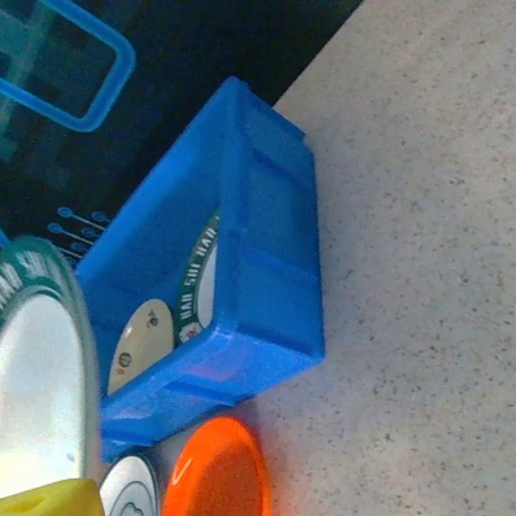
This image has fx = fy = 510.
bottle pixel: Bottle not found.
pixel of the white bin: Can't see any white bin.
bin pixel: (256, 259)
